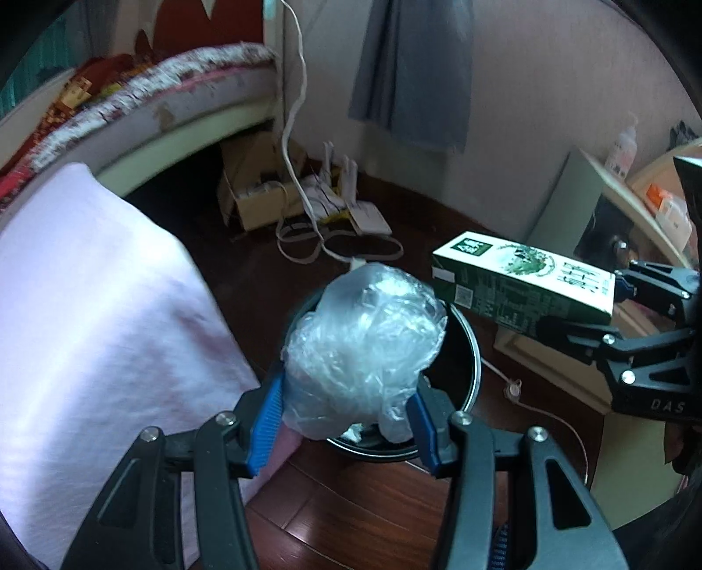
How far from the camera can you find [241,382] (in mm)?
212

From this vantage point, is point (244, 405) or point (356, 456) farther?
point (356, 456)

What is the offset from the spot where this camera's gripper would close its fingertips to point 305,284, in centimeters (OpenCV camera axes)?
(-9.2, -7.2, 53.5)

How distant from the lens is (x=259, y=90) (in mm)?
649

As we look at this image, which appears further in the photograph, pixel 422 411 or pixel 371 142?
pixel 371 142

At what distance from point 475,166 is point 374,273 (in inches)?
29.19

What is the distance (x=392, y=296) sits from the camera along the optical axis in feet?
0.333

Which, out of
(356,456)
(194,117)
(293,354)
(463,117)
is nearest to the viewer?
(293,354)

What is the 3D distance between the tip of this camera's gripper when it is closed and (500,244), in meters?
0.136

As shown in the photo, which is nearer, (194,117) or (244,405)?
(244,405)

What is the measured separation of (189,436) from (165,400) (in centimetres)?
8.9

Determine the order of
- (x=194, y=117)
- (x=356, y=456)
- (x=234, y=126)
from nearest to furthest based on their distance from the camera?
(x=356, y=456) → (x=194, y=117) → (x=234, y=126)

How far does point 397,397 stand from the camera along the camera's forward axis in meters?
0.096

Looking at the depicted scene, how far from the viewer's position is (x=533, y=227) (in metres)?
0.641

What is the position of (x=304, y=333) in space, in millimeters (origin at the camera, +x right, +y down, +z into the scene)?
(-14, 13, 101)

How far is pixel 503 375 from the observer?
53.1cm

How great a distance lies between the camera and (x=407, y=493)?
39.1cm

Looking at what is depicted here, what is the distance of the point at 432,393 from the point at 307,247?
0.684 m

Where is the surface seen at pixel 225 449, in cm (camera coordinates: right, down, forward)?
(-3.3, 4.2, 6.1)

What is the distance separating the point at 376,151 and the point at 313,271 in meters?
0.459

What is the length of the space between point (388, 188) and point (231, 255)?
55.0cm

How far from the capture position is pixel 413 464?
426 millimetres

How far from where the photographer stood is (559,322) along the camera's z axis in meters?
0.109

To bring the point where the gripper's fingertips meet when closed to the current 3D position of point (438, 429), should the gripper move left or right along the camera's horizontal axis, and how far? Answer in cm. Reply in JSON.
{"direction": "right", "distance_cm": 2.9}

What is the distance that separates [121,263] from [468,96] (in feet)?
2.069

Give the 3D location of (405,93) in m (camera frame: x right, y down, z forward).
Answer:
(0.136, -0.448, 0.445)

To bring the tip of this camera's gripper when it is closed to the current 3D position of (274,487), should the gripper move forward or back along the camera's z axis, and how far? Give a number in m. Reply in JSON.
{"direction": "forward", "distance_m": 0.258}
